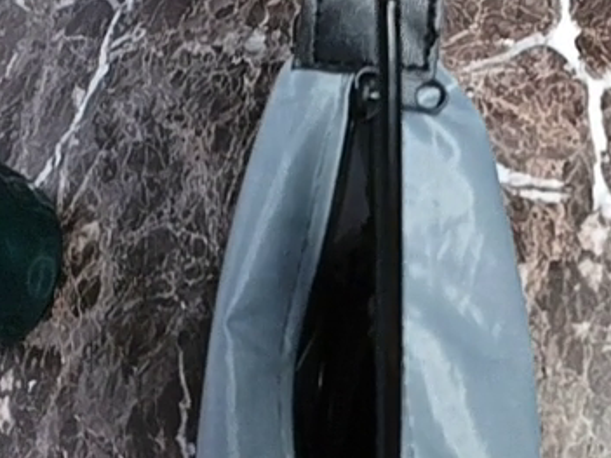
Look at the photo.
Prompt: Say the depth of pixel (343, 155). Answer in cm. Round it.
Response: approximately 12 cm

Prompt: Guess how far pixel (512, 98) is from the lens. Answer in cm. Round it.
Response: approximately 22 cm

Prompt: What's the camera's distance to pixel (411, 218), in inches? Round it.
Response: approximately 4 in

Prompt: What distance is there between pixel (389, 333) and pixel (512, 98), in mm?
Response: approximately 162 mm

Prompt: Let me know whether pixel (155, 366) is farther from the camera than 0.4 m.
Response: no

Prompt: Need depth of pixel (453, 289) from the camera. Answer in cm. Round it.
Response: approximately 11 cm

